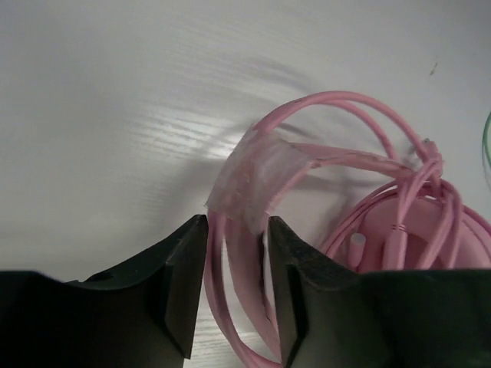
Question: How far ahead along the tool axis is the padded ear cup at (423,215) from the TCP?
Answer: 2.7 cm.

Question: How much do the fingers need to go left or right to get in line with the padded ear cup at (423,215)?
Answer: Right: 12.1 cm.

